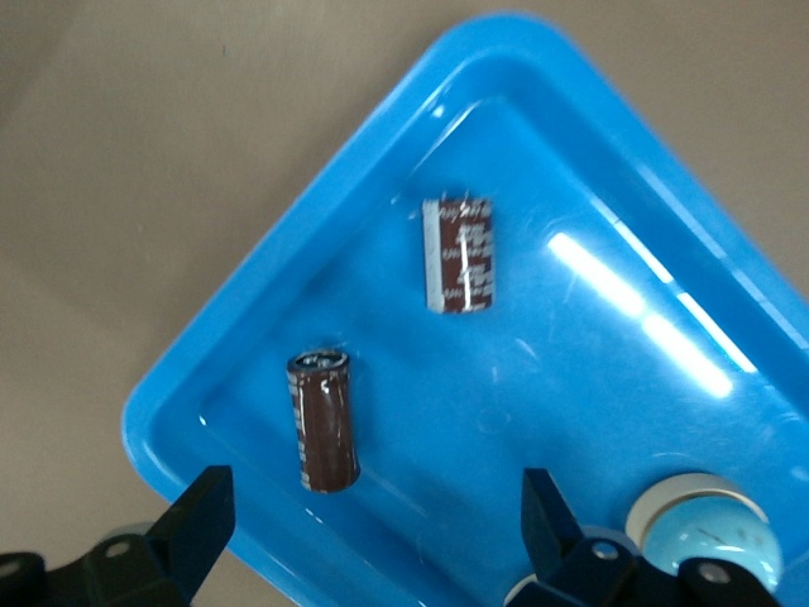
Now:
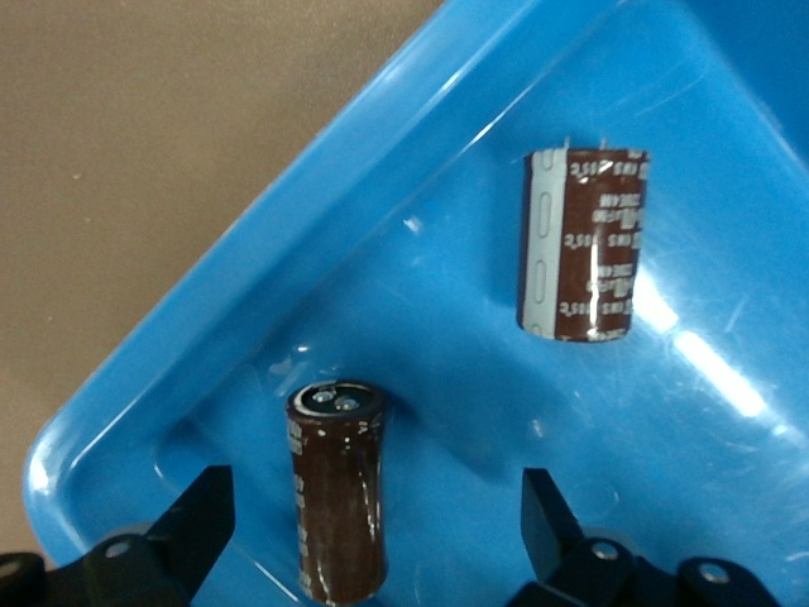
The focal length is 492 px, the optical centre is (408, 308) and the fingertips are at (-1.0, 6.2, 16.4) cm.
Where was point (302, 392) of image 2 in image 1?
[296, 359]
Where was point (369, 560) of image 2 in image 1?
[344, 462]
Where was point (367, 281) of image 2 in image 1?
[333, 284]
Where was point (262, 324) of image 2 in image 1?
[268, 316]
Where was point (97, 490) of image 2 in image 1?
[166, 431]
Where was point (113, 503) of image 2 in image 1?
[176, 441]
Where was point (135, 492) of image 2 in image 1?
[190, 434]
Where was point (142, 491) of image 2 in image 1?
[194, 433]
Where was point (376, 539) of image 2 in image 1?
[348, 447]
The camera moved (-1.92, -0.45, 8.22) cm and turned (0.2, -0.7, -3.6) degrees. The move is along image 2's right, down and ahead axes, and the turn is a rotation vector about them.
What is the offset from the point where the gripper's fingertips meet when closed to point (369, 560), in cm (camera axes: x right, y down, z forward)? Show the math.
In image 1: (344, 462)
Lens distortion: small
Without the rotation = (344, 462) rotated by (-0.2, 0.7, 3.6) degrees = (340, 459)
Parallax in y = 459 - 560 = -101 px
Pixels from centre = 459 - 308 = 151 px
Depth = (focal length * move down - pixels from centre * move ahead) / parallax = (492 * (-0.45) - 151 * 8.22) / (-101) = (-221.4 - 1241.22) / (-101) = -1462.62 / (-101) = 14.5 cm
Right of the camera = (x - centre x) * depth / focal length = (369 - 408) * 14.5 / 492 = -1.1 cm
Down from the camera = (y - centre y) * depth / focal length = (560 - 308) * 14.5 / 492 = 7.4 cm
From the fingertips = (right, down, depth) - fingertips = (-1.1, 7.4, 14.5) - (-1.0, 6.2, 16.4) = (-0.1, 1.2, -1.9) cm
Would closing now pinch that exact spot? maybe
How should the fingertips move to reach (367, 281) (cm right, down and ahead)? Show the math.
In image 1: (333, 284)
Lens distortion: small
Without the rotation = (333, 284) rotated by (-0.2, 0.7, 3.6) degrees = (341, 281)
Parallax in x = 341 - 367 = -26 px
Pixels from centre = 341 - 408 = -67 px
Depth = (focal length * move right - pixels from centre * move ahead) / parallax = (492 * (-1.92) - (-67) * 8.22) / (-26) = (-944.64 - (-550.74)) / (-26) = -393.9 / (-26) = 15.1 cm
Right of the camera = (x - centre x) * depth / focal length = (367 - 408) * 15.1 / 492 = -1.3 cm
Down from the camera = (y - centre y) * depth / focal length = (281 - 308) * 15.1 / 492 = -0.8 cm
From the fingertips = (right, down, depth) - fingertips = (-1.3, -0.8, 15.1) - (-1.0, 6.2, 16.4) = (-0.3, -7.0, -1.3) cm
Would closing now pinch that exact spot? no
